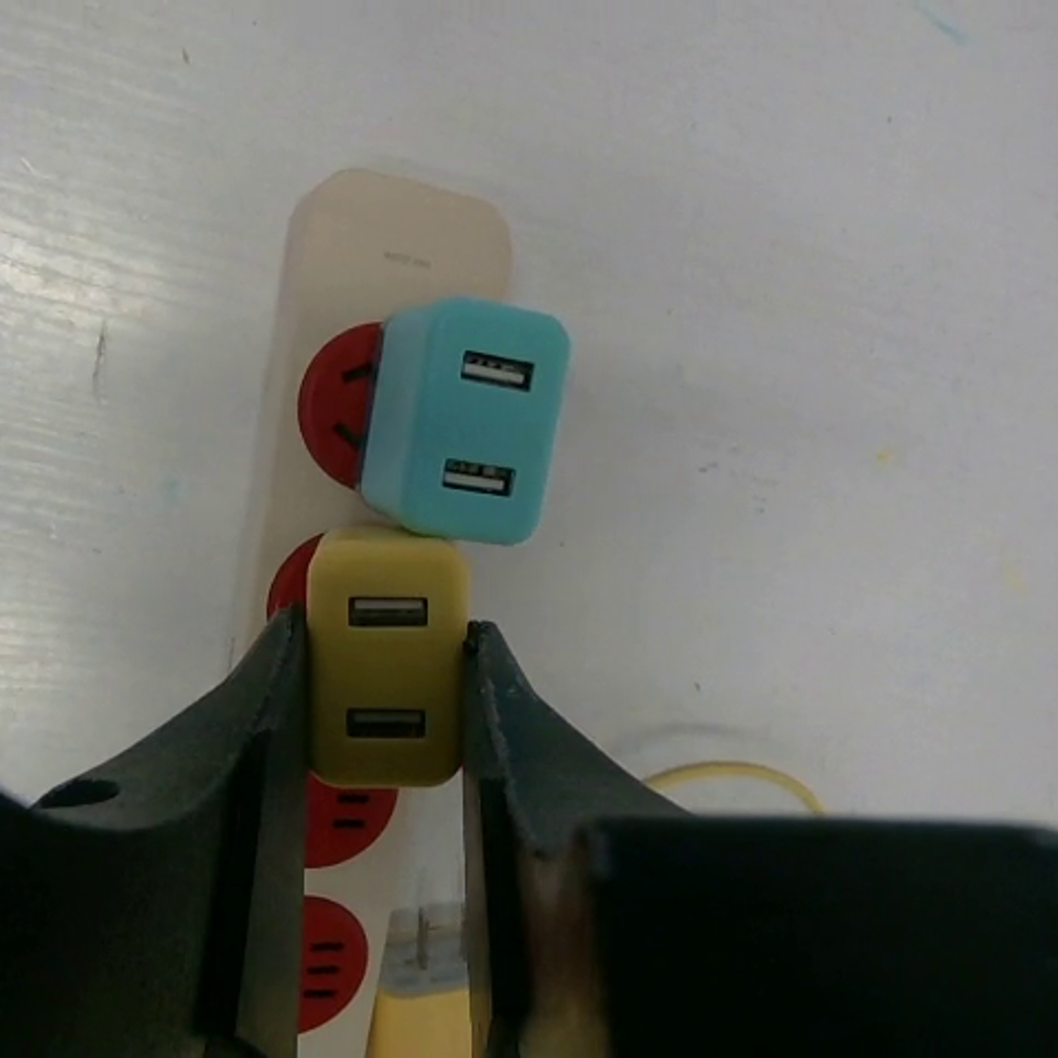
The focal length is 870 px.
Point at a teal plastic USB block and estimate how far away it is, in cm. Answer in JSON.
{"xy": [468, 391], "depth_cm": 13.4}
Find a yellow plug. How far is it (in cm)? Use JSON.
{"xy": [389, 589], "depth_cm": 13.0}
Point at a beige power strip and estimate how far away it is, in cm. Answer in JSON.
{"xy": [380, 243], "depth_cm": 17.3}
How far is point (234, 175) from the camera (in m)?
0.188
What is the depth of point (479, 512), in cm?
13.8
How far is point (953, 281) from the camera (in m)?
0.241
